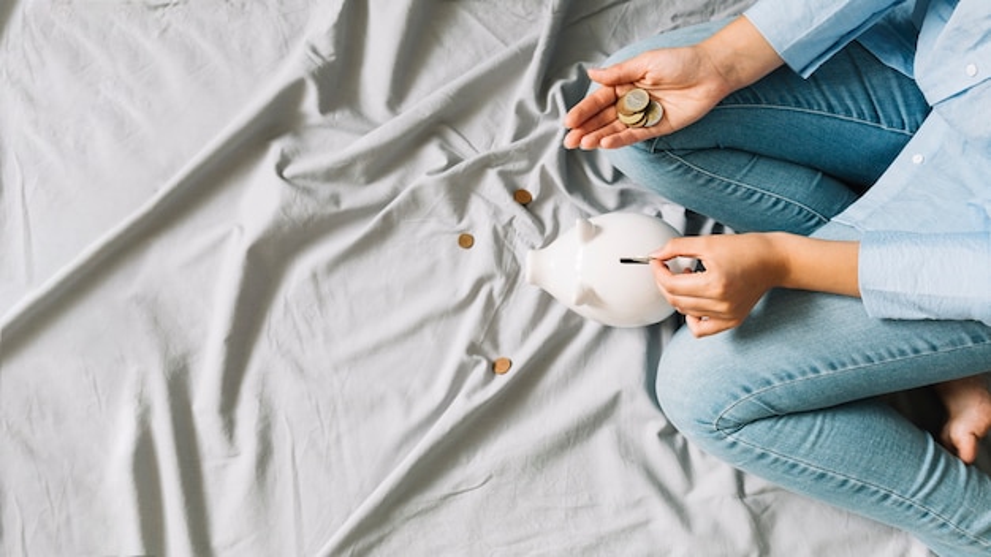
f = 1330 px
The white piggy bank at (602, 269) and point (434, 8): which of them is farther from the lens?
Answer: point (434, 8)
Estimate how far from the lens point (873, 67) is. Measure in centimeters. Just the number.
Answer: 127.0
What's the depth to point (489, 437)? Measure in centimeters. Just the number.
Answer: 127.3
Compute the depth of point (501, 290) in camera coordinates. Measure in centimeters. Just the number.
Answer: 133.7
